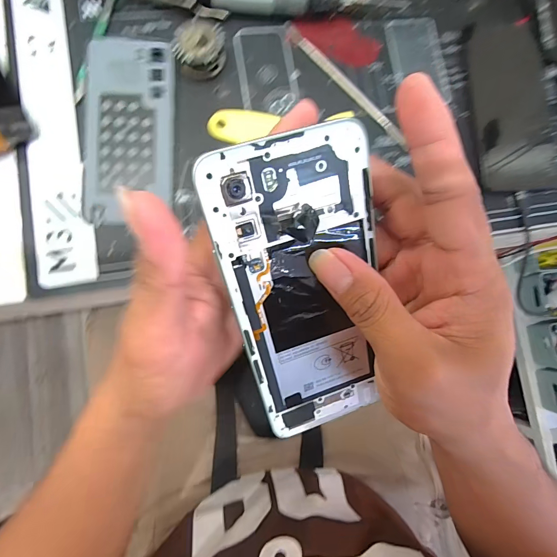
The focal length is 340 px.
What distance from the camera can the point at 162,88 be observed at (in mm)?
290

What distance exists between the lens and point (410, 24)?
1.067 feet

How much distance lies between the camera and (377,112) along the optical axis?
1.020 feet

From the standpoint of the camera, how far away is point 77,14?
29.5 centimetres

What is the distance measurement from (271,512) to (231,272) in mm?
230

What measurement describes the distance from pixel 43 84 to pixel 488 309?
14.27 inches

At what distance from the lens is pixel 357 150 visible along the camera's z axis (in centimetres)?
14.9

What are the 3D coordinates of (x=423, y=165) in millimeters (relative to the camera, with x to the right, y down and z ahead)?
(59, -46, 140)

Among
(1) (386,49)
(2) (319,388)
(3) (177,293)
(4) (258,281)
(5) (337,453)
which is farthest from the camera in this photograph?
(5) (337,453)

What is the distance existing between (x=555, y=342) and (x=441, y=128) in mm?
857

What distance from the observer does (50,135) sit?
0.284 m

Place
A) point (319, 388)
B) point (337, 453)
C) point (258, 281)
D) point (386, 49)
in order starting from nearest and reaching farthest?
point (258, 281), point (319, 388), point (386, 49), point (337, 453)

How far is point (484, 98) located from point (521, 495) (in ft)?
1.847

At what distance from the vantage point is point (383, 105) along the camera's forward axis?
0.314 m

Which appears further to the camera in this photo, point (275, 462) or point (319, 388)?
point (275, 462)

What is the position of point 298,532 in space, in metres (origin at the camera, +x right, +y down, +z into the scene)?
(0.014, 0.184, 0.249)

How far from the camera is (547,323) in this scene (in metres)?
0.766

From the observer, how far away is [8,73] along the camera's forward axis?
28.5cm

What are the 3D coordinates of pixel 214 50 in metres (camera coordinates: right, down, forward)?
(-0.053, -0.186, 0.281)

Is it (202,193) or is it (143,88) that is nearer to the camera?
(202,193)

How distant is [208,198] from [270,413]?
0.414ft

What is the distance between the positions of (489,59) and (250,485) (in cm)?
67.1

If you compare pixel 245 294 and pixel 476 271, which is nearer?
pixel 476 271
